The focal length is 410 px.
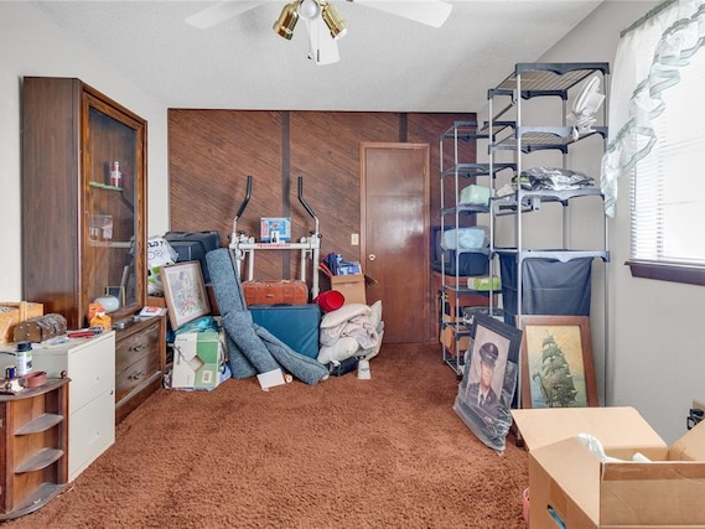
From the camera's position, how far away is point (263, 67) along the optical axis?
2.90m

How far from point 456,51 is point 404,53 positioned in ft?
1.09

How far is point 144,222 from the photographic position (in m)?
2.72

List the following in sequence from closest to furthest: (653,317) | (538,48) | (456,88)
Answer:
1. (653,317)
2. (538,48)
3. (456,88)

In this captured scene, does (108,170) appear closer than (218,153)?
Yes

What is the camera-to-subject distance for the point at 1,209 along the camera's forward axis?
1931mm

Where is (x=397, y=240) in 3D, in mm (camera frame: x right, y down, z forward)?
(430, -227, 3982)

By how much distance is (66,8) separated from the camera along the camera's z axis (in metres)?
2.17

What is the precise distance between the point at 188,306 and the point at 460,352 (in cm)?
215

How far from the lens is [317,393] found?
275 centimetres

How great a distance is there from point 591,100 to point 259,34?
1851 millimetres

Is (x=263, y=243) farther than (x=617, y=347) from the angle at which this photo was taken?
Yes

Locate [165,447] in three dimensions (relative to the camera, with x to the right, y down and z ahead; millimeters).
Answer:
(-918, 900, 2014)

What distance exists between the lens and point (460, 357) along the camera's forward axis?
3196 millimetres

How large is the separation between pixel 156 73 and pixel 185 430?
2.48 metres

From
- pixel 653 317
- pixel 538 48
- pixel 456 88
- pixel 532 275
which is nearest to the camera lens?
pixel 653 317

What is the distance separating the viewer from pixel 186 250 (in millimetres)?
3466

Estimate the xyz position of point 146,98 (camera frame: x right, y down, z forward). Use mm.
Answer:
(-1720, -1388, 3430)

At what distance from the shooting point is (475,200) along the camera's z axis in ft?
9.57

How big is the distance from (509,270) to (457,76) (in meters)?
1.60

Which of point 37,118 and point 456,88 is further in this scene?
point 456,88

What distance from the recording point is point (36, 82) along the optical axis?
2.01m

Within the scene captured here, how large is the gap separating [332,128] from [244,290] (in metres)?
1.74
